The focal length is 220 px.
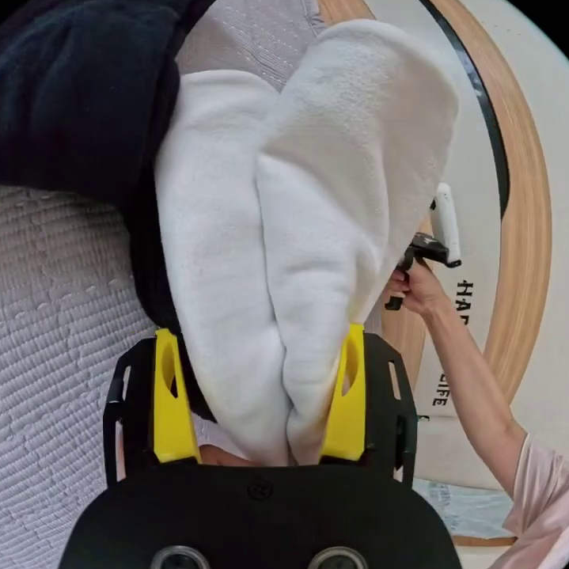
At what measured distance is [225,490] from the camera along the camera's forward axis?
0.125 feet

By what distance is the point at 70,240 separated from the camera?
0.261ft

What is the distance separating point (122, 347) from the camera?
0.349 feet

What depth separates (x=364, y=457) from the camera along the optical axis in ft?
0.178

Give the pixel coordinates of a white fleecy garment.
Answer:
(293, 197)

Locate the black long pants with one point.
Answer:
(55,71)

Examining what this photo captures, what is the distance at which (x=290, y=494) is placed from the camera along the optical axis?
39 mm

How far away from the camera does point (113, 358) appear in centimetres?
10.0
